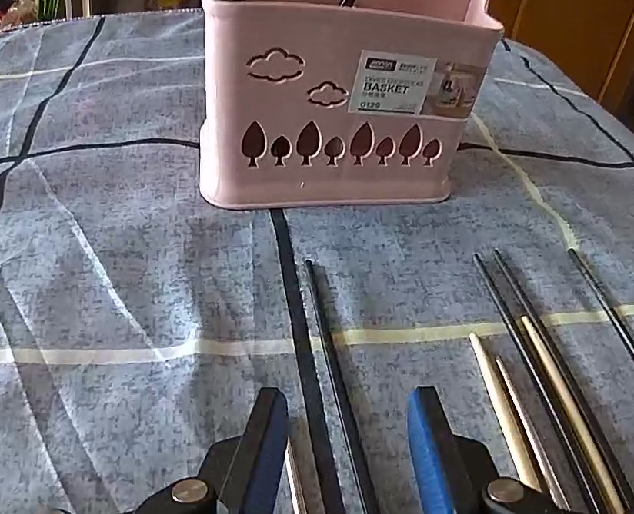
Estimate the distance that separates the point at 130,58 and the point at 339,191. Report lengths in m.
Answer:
Around 0.262 meters.
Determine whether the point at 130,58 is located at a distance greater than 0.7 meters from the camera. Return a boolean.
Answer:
false
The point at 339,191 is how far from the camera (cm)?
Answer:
Estimated at 25.8 centimeters.
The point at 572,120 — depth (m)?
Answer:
Looks like 0.401 meters.
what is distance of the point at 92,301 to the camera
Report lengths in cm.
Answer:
19.1 centimeters from the camera.
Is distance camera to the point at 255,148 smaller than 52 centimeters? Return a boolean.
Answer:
true
